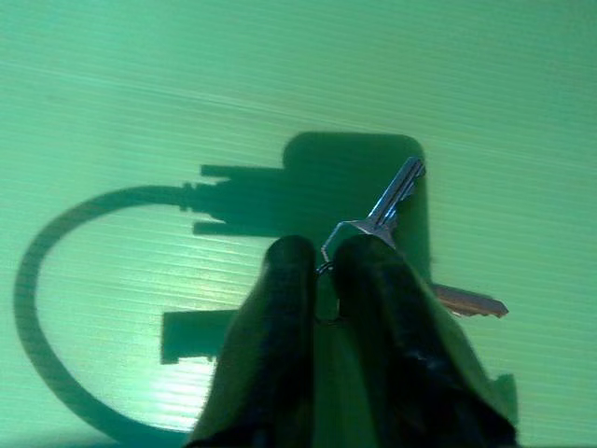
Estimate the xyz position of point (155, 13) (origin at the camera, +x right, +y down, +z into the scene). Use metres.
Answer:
(-0.048, -0.071, 0.125)

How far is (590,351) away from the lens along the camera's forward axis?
119 millimetres

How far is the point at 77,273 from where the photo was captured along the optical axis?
4.31 inches

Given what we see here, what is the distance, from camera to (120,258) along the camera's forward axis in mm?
112

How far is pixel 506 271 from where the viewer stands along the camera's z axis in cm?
12.1

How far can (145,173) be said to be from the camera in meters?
0.116

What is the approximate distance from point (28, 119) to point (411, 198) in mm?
123

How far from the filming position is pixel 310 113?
125mm

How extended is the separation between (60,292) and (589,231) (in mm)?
169

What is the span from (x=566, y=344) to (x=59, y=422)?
0.153 metres

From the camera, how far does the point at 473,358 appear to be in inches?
2.65

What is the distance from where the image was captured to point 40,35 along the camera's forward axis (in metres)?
0.120

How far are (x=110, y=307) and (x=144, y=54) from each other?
81 mm

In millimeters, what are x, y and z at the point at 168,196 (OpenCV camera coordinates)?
(-40, -8, 116)

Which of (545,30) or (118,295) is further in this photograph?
(545,30)

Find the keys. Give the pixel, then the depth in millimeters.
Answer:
(387,210), 119 millimeters
